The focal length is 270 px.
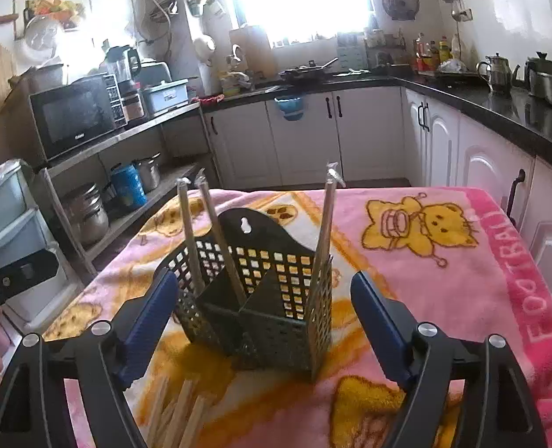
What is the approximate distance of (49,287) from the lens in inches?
27.20

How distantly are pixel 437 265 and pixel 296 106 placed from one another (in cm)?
129.2

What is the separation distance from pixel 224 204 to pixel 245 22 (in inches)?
77.62

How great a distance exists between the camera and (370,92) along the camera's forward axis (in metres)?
1.338

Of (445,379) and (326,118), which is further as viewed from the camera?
(326,118)

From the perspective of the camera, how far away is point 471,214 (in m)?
0.415

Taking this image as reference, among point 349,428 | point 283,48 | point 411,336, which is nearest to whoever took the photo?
point 411,336

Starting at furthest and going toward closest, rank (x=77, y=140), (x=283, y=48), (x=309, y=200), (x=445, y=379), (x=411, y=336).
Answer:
(x=283, y=48), (x=77, y=140), (x=309, y=200), (x=411, y=336), (x=445, y=379)

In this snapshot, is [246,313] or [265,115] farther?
[265,115]

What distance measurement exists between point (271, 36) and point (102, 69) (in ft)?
4.432

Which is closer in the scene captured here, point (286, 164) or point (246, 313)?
point (246, 313)

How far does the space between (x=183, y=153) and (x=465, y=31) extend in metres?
2.143

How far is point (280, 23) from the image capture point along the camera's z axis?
1.714 metres

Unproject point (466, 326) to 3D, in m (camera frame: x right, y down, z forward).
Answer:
(0.227, 0.126, 0.245)

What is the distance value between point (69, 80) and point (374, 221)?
116.0 centimetres

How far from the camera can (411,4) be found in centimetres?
128.5

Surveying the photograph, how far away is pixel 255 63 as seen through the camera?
1831 mm

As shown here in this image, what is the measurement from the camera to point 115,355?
0.067 metres

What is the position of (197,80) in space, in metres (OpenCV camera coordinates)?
(-0.565, -1.036, 1.692)

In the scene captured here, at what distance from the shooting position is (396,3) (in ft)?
4.331

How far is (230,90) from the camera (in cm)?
189.6

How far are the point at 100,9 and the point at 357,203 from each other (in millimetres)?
1863

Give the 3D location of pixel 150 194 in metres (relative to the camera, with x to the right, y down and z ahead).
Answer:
(-0.632, -0.143, 1.249)
